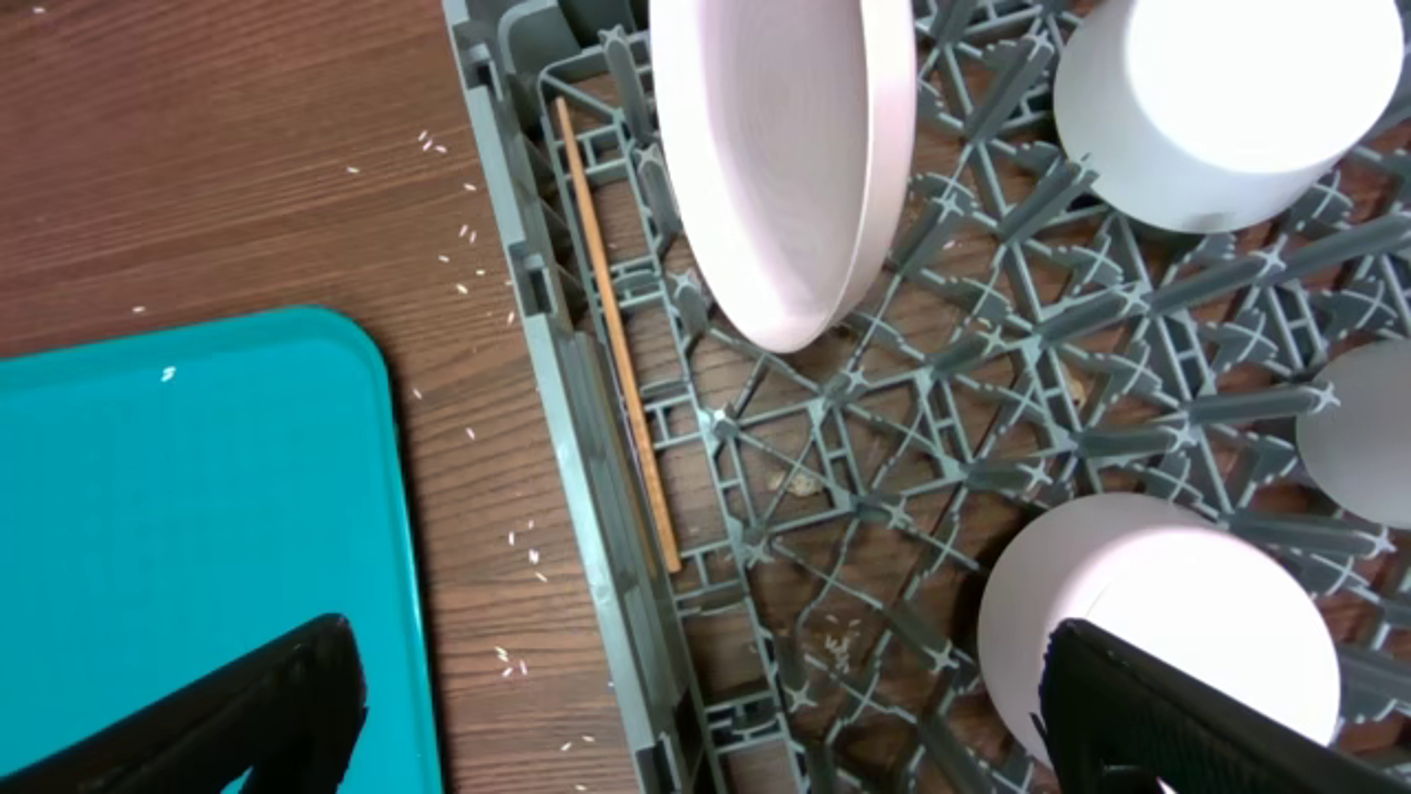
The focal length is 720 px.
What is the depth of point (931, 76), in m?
0.35
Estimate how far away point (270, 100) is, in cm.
39.7
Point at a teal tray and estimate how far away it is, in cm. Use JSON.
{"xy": [203, 503], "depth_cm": 37.3}
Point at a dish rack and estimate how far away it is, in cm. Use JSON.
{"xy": [1074, 353], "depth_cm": 33.1}
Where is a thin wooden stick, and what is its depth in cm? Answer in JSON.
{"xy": [561, 106], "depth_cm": 35.9}
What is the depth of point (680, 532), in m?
0.35
